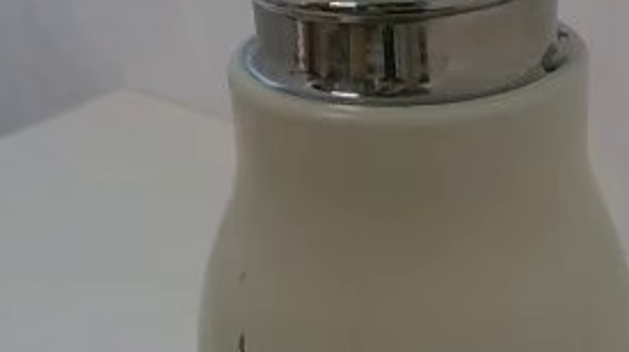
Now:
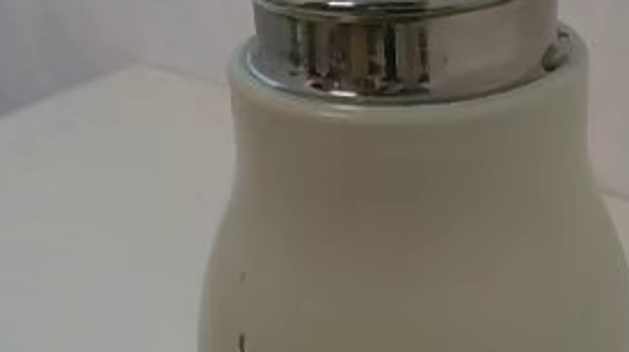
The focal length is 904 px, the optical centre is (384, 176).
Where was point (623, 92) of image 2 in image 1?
[599, 140]
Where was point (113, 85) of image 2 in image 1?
[102, 110]
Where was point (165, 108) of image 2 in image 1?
[153, 136]
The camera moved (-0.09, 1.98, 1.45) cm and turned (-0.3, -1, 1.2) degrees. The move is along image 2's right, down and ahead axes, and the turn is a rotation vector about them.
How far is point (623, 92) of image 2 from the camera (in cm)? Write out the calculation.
In image 1: (599, 140)
Lens distortion: small
Without the rotation = (599, 140) rotated by (0.3, 1, -1.2) degrees = (615, 130)
Shift in y = 130 - 92 = 38 px
Pixels from centre = 130 - 176 = -46 px
Depth = (focal length * move down - pixels from centre * move ahead) / shift = (904 * 1.98 - (-46) * 1.45) / 38 = (1789.92 - (-66.7)) / 38 = 1856.62 / 38 = 48.9 cm
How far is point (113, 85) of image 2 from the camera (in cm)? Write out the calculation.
In image 1: (102, 110)
Lens distortion: small
Without the rotation = (102, 110) rotated by (0.3, 1, -1.2) degrees = (118, 111)
Shift in y = 111 - 85 = 26 px
Pixels from centre = 111 - 176 = -65 px
Depth = (focal length * move down - pixels from centre * move ahead) / shift = (904 * 1.98 - (-65) * 1.45) / 26 = (1789.92 - (-94.25)) / 26 = 1884.17 / 26 = 72.5 cm
